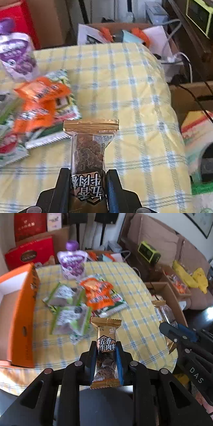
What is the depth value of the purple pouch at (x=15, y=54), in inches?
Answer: 11.4 inches.
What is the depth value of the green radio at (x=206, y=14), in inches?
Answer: 16.3 inches.
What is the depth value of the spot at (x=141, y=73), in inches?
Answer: 12.4 inches.
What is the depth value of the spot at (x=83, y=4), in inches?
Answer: 32.4 inches.
